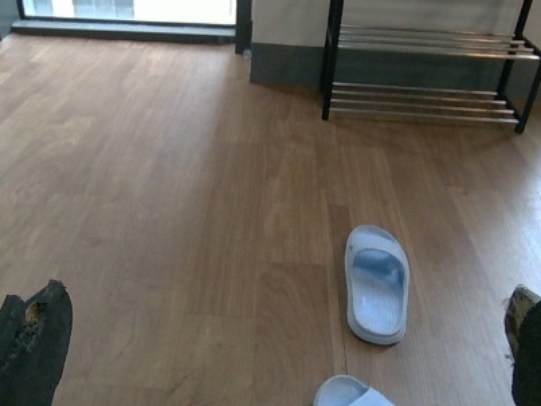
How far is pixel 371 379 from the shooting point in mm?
711

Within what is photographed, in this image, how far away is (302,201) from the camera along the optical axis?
3.399ft

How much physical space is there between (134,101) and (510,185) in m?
0.93

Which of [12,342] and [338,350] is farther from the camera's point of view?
[338,350]

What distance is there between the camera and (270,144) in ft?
4.02

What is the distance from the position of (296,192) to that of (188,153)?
0.27 meters

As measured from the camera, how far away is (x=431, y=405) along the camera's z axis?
686 millimetres

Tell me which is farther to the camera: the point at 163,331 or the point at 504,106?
the point at 504,106

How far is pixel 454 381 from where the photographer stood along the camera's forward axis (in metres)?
0.72

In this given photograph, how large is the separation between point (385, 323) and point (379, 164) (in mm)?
479

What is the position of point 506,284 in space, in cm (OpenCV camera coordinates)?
(37.4, 12.9, 87.6)

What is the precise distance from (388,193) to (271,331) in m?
0.43

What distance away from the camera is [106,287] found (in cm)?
81.5

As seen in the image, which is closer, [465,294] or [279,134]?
[465,294]

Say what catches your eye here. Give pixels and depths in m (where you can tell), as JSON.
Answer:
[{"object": "rack", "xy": [424, 102]}, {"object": "slides", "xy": [377, 283], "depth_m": 0.827}]

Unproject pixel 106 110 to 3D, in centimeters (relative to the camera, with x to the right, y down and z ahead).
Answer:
(-42.1, -23.9, 134.9)

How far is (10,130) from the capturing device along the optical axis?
1.24 meters

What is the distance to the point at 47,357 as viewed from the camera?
3.42 inches
